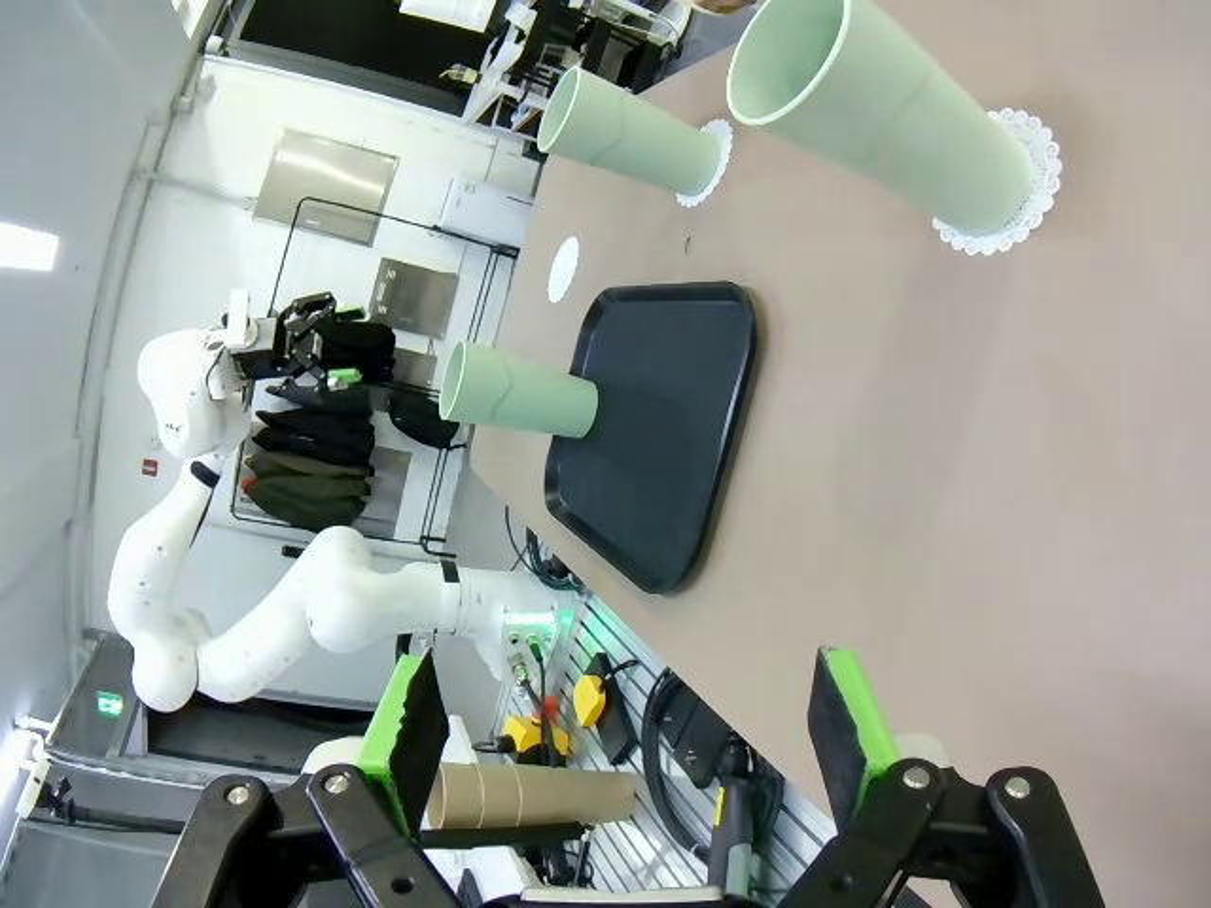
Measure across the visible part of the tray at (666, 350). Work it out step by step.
Physical size ~ 26.6 cm
Opposite edges: (611, 564), (683, 284)
Size in the image = sqrt((683 - 611)**2 + (564 - 284)**2) = 289 px
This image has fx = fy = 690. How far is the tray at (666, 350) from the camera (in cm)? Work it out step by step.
Depth = focal length * physical size / size in the image = 690 * 26.6 / 289 = 63.5 cm
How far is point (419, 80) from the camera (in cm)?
391.3
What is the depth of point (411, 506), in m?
4.51
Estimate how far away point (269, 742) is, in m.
4.76
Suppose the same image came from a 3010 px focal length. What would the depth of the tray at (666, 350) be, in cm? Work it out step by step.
Depth = focal length * physical size / size in the image = 3010 * 26.6 / 289 = 277.0 cm
